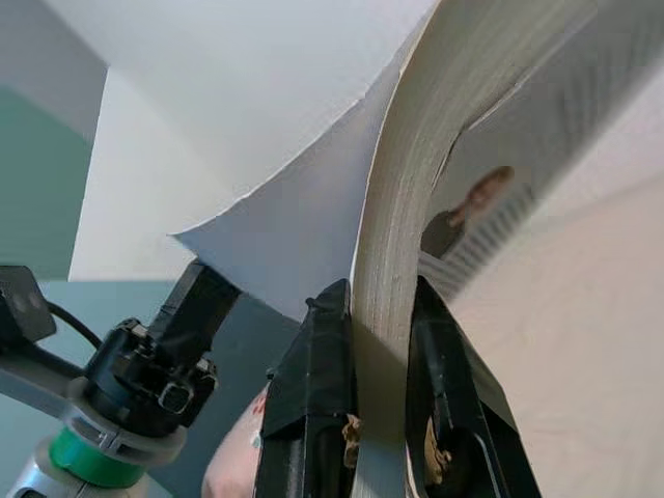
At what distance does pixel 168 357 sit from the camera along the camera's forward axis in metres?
0.196

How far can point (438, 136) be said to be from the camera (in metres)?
0.084

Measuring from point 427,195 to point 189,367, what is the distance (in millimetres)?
161

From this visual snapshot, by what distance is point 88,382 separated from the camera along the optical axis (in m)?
0.198

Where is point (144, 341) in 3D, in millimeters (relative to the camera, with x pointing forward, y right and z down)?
(196, -86, 44)

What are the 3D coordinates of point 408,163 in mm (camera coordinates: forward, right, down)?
(83, 15, -16)

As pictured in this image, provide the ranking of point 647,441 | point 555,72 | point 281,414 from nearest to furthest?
point 281,414 → point 555,72 → point 647,441

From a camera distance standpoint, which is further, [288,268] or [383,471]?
[288,268]

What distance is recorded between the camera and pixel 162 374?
7.68 inches

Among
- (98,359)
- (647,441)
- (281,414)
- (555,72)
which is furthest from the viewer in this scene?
(647,441)

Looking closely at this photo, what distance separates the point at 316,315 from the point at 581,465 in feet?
2.077

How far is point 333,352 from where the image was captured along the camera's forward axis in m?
0.072

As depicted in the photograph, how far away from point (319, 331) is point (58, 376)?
7.51 inches

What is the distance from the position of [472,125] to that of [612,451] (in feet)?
2.013

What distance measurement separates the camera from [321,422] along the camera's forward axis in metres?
0.062

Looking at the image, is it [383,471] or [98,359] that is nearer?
[383,471]

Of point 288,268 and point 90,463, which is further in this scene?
point 90,463

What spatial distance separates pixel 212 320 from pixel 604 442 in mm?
578

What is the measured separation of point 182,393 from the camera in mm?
197

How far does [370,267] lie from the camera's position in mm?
83

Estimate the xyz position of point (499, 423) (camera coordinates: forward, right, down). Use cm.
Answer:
(6.5, 2.6, 2.7)

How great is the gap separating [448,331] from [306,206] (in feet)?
0.150

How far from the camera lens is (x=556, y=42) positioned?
9.6cm
